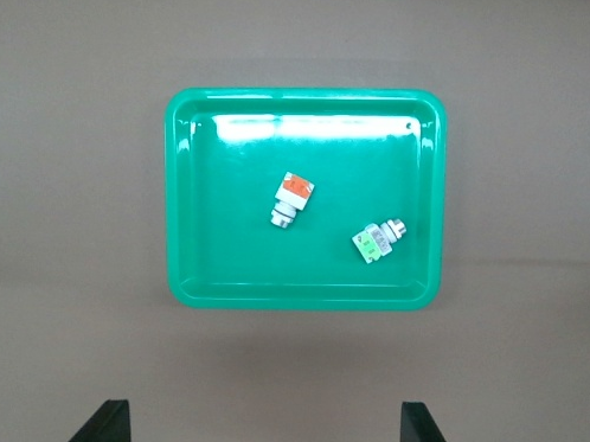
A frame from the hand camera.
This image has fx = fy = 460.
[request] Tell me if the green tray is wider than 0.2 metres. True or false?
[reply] true
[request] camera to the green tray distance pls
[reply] 0.568 metres
